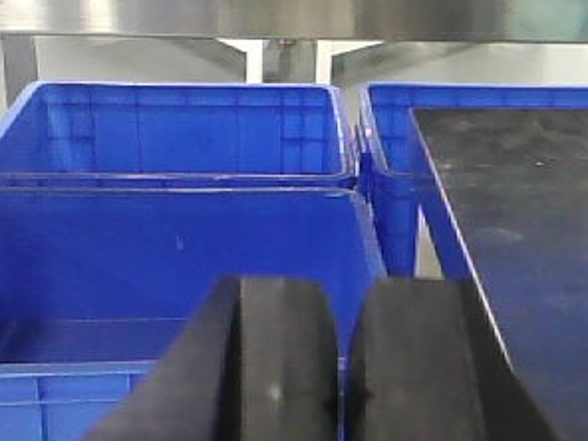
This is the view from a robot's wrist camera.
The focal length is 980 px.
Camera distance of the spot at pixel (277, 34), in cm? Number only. 57.5
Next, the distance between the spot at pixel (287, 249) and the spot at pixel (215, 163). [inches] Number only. 11.9
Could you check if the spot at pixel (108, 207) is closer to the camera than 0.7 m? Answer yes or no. No
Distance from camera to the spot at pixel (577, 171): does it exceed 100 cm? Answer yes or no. No
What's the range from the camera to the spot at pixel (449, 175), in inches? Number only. 20.7
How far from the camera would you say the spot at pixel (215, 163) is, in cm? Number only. 137.4
